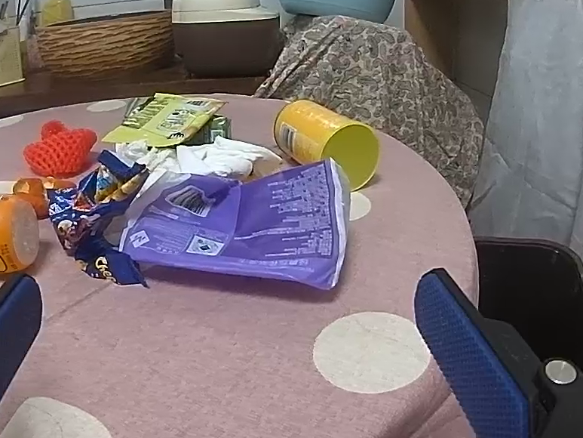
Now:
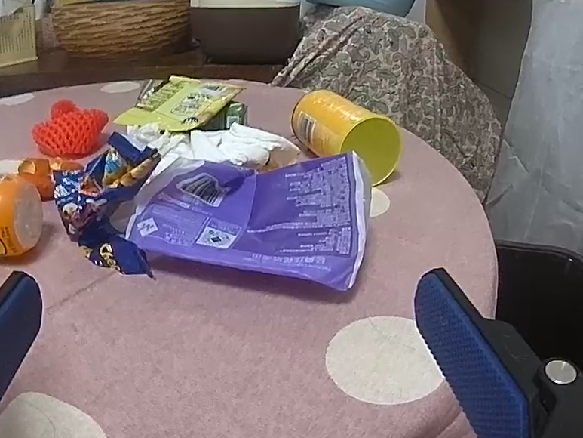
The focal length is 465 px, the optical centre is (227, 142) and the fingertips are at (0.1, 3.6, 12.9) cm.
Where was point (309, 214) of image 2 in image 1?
[292, 220]
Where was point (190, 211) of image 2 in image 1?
[179, 222]
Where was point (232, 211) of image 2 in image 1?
[219, 220]
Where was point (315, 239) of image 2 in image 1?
[298, 243]
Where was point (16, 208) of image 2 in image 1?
[14, 227]
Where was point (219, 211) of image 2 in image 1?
[206, 221]
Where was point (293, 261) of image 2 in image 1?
[278, 264]
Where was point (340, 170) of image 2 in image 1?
[319, 176]
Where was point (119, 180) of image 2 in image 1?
[110, 195]
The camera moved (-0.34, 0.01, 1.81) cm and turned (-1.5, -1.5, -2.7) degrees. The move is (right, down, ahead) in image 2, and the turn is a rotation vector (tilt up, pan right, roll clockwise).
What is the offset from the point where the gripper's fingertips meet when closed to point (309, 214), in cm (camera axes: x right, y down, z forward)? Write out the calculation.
In image 1: (292, 220)
Lens distortion: small
With the camera's turn undone = (292, 220) rotated by (1.5, 1.5, 2.7) degrees = (301, 211)
Shift in x = 301 - 309 = -8 px, too small to triangulate
Depth ~ 30.0 cm
Right of the camera ~ 5.4 cm
Down from the camera ~ 4.8 cm
Offset = (right, down, depth) - fingertips = (5.4, 4.8, 30.0) - (0.1, 3.6, 12.9) = (5.3, 1.2, 17.1) cm
Would closing now pinch that exact spot? no
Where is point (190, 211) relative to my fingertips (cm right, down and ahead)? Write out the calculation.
In image 1: (179, 222)
Lens distortion: small
With the camera's turn undone = (179, 222) rotated by (1.5, 1.5, 2.7) degrees = (188, 207)
Shift in y = 207 - 211 = -4 px, too small to triangulate
Depth ~ 32.4 cm
Right of the camera = (x - centre x) * depth / focal length = (190 - 227) * 32.4 / 465 = -2.6 cm
Down from the camera = (y - centre y) * depth / focal length = (211 - 142) * 32.4 / 465 = 4.8 cm
Offset = (right, down, depth) - fingertips = (-2.6, 4.8, 32.4) - (0.1, 3.6, 12.9) = (-2.7, 1.2, 19.5) cm
Would closing now pinch that exact spot? no
